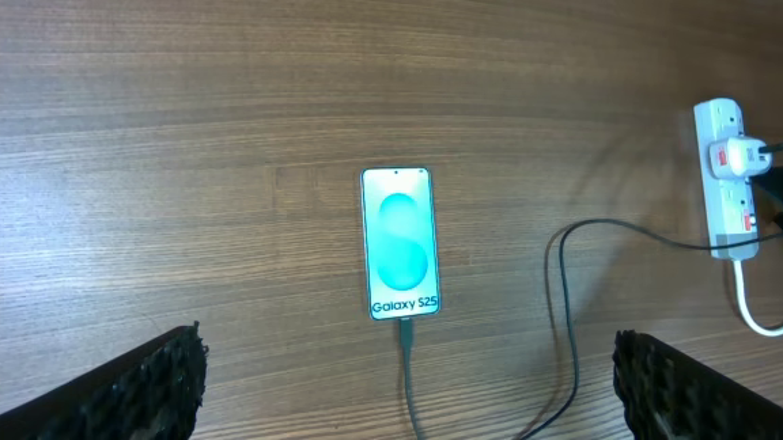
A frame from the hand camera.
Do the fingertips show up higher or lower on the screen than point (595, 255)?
In the camera image, the fingertips appear lower than point (595, 255).
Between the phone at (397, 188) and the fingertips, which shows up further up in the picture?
The phone at (397, 188) is further up in the picture.
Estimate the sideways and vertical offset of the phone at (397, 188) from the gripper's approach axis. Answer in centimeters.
Go 2.0 cm to the left and 11.2 cm down.
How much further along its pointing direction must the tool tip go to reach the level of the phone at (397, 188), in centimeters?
Approx. 32.5 cm.
